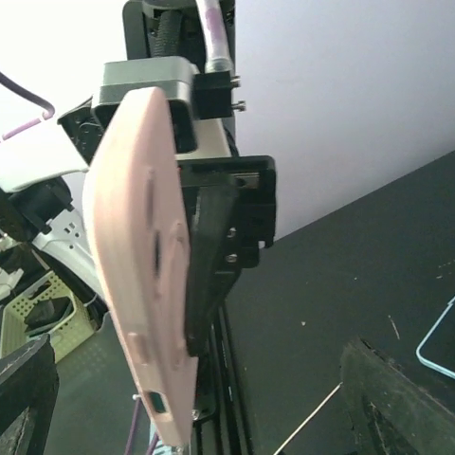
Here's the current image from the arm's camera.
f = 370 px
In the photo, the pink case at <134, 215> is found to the left of the gripper.
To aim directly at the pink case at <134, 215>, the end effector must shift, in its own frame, up.
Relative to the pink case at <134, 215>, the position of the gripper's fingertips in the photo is lower.
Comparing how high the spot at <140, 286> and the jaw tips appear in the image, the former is higher.
